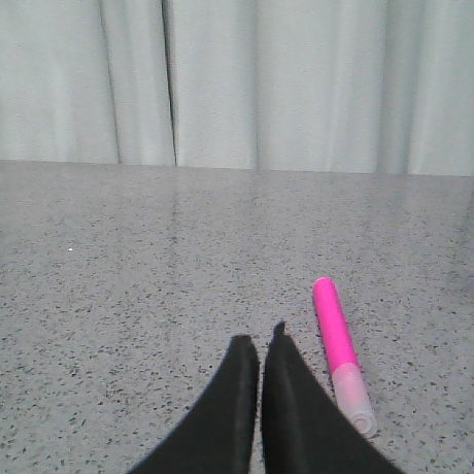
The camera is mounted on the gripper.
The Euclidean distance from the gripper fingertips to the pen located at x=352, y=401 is 138 mm.
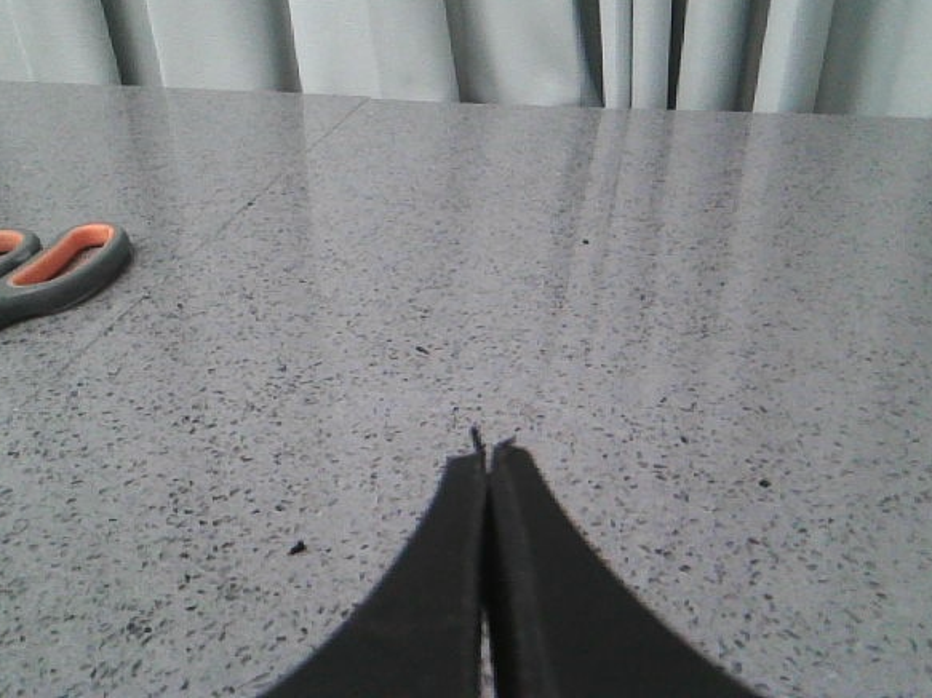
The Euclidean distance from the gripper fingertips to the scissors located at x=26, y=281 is 282 mm.
